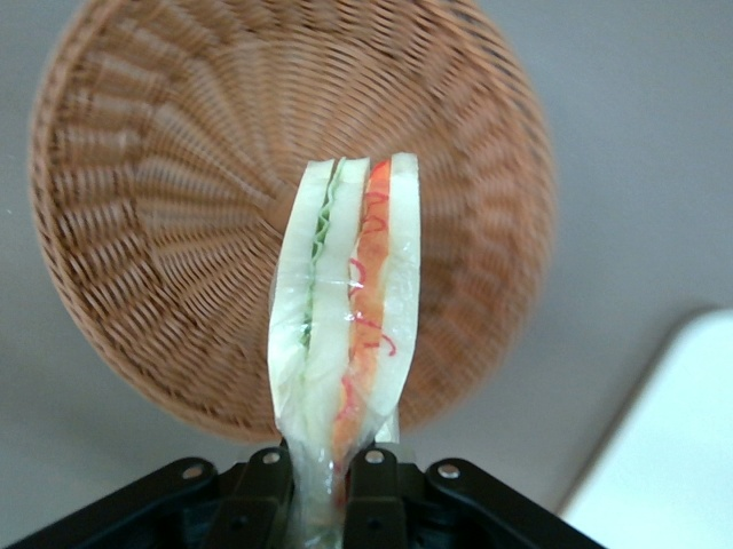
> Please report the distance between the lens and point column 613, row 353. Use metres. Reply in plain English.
From the lens, point column 613, row 353 is about 0.310 m away.
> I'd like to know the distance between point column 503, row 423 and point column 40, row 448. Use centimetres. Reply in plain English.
Going straight from point column 503, row 423 to point column 40, row 448 covers 37.7 cm.
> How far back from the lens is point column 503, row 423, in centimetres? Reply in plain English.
Relative to the camera, point column 503, row 423 sits at a depth of 33.2 cm.
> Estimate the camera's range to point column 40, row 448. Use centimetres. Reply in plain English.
Point column 40, row 448 appears at a camera distance of 36.8 cm.
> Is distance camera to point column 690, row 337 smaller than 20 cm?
no
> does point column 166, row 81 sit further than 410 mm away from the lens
no
